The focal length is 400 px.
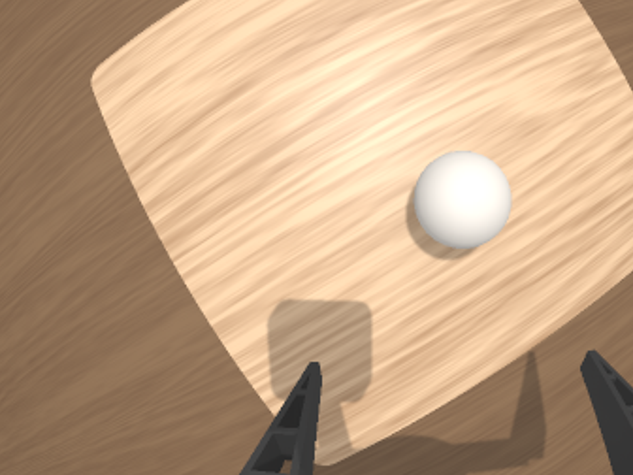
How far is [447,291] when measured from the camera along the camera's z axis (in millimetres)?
175

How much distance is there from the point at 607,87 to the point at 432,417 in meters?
0.20

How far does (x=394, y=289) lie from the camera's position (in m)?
0.18

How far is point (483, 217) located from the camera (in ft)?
0.44

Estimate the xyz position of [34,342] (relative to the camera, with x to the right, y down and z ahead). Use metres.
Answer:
(-0.171, 0.060, 0.195)

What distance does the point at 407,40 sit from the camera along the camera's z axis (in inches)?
6.68

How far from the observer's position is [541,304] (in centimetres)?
17.2

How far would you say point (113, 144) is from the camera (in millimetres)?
184

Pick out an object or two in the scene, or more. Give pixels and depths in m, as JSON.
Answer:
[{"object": "ball", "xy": [462, 198], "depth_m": 0.134}]

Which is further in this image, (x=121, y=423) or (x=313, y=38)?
(x=121, y=423)

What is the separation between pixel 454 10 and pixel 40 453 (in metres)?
0.36

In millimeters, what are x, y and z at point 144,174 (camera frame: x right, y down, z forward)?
(-85, -30, 183)

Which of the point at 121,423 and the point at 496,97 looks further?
the point at 121,423

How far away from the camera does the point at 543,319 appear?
172 mm

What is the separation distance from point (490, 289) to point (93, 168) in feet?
0.68

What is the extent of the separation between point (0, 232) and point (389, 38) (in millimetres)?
244

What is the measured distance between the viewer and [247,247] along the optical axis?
18.1 cm
